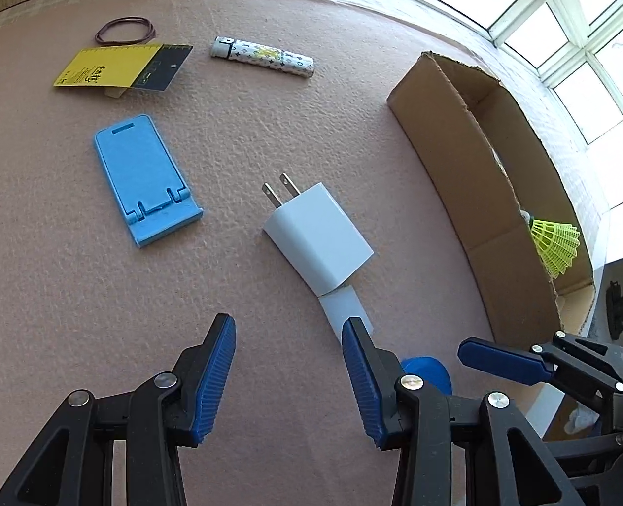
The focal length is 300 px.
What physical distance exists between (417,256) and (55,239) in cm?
21.5

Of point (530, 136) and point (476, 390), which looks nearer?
point (476, 390)

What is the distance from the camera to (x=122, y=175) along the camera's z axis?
0.13 metres

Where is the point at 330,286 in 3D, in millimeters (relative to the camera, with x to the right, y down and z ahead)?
(9, 16, 140)

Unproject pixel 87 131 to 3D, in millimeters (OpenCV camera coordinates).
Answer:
(-129, -70, 130)

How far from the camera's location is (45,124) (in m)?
0.12

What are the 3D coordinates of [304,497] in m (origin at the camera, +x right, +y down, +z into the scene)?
(-0.001, 0.125, 0.118)

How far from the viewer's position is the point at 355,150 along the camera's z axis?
0.673ft

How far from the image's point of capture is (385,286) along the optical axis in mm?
177

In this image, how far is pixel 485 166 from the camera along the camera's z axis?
0.18 metres

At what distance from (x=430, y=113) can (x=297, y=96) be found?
10.4 centimetres

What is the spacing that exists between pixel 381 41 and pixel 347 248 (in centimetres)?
30.5

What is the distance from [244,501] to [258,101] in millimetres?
236

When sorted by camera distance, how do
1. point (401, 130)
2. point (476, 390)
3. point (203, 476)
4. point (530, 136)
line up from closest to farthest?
point (203, 476) < point (476, 390) < point (401, 130) < point (530, 136)

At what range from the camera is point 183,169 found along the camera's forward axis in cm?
14.9

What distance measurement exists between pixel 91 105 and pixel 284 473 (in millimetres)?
236

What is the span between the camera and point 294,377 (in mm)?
139

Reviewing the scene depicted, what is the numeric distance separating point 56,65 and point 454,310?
0.34 m

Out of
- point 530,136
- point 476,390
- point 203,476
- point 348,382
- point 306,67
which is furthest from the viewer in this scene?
point 530,136

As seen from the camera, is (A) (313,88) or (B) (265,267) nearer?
(B) (265,267)

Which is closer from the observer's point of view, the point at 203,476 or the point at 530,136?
the point at 203,476

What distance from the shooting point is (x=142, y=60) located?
14.3 centimetres

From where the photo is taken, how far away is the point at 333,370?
5.80 inches
